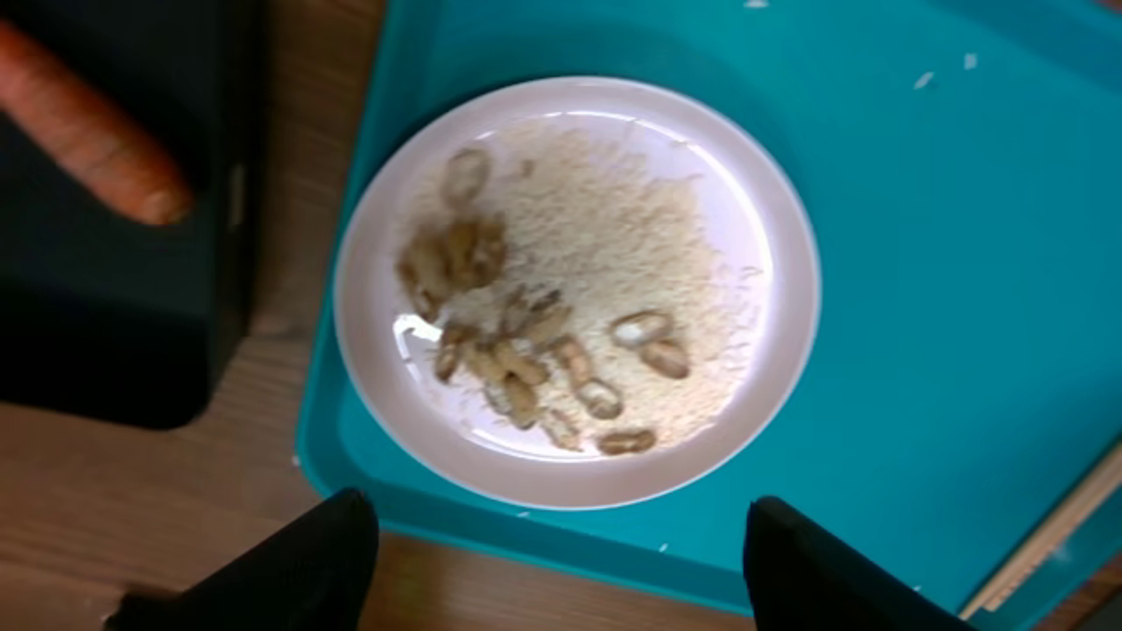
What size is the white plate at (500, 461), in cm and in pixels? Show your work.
Physical size ~ 18.5 cm
Opposite edges: (335, 293), (819, 293)
Apparent size = 819 - 335 = 484 px
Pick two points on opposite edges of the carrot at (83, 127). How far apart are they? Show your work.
Physical size ~ 2.6 cm
Opposite edges: (56, 160), (107, 100)
Apparent size = sqrt((107 - 56)**2 + (160 - 100)**2) = 79 px
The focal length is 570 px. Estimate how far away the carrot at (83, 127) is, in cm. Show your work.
Depth = focal length * physical size / apparent size = 570 * 2.6 / 79 = 18.8 cm
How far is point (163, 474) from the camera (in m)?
0.28
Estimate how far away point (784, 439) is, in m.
0.28
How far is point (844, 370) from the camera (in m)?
0.26
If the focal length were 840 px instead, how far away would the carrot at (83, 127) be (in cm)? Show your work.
Depth = focal length * physical size / apparent size = 840 * 2.6 / 79 = 27.6 cm
